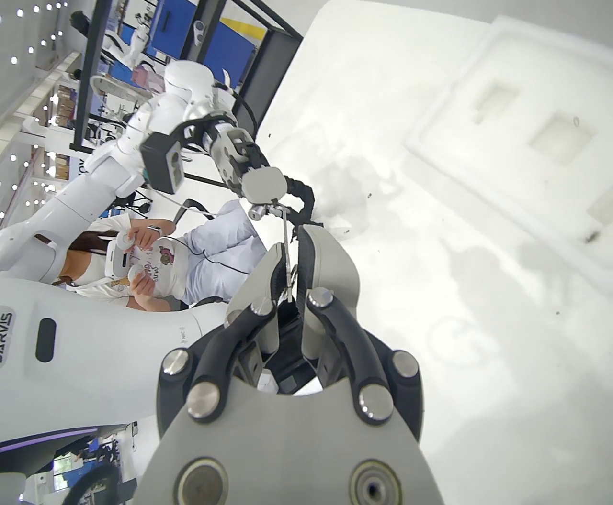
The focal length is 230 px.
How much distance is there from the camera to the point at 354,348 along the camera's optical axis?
0.069 meters

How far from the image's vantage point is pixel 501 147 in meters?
0.266

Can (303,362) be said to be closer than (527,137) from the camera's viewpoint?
No

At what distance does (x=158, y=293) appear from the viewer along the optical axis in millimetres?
972

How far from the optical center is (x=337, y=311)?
0.261 ft

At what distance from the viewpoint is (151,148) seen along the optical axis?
0.776 feet

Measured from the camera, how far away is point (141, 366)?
403 mm

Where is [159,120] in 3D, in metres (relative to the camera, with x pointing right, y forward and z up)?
(-0.224, 0.356, 0.199)

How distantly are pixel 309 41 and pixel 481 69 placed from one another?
0.474 metres

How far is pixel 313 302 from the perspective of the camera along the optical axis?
8.2 centimetres

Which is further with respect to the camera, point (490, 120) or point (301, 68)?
point (301, 68)

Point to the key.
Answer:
(286, 248)

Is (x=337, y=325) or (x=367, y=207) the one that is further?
(x=367, y=207)

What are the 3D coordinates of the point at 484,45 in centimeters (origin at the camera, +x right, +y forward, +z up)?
(24.9, 27.3, 26.7)

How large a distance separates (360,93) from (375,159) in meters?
0.152

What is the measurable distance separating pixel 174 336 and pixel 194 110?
0.423 metres

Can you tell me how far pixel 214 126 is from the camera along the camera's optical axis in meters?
0.315

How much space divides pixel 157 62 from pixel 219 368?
333.4cm

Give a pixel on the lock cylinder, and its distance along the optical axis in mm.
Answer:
(255,212), 284 mm
